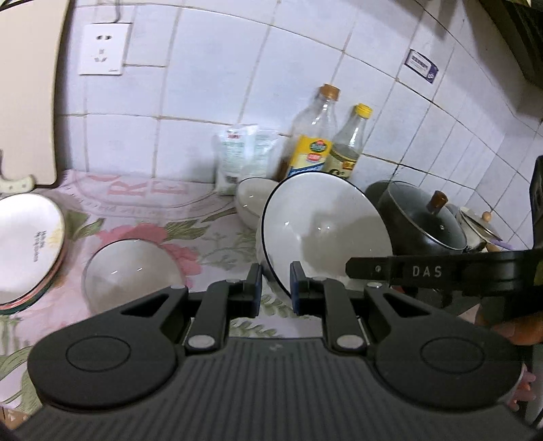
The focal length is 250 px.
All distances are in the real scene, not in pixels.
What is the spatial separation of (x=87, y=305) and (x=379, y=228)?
35.0cm

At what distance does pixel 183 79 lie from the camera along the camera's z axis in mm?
381

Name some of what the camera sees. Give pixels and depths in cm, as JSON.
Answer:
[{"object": "tiled wall", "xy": [210, 68], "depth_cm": 38.2}]

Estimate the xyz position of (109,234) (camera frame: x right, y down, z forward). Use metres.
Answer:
(-0.262, 0.039, 0.341)

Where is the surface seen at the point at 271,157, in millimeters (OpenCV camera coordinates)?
(-5, -111, 523)

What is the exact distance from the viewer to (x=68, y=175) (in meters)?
0.38

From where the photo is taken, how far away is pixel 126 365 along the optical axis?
0.04 meters

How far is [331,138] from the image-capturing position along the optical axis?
0.48m

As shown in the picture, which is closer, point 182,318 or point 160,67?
point 182,318

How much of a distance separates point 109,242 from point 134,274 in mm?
93

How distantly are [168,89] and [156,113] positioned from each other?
51 mm

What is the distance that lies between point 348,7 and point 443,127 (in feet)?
1.54

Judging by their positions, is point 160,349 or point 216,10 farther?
point 216,10

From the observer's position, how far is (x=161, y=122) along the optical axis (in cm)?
42.1

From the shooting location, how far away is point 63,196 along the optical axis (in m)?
0.35

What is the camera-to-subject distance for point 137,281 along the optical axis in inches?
11.28

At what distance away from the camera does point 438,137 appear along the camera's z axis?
0.63 metres

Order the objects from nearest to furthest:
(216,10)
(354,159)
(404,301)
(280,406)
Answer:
1. (280,406)
2. (404,301)
3. (216,10)
4. (354,159)
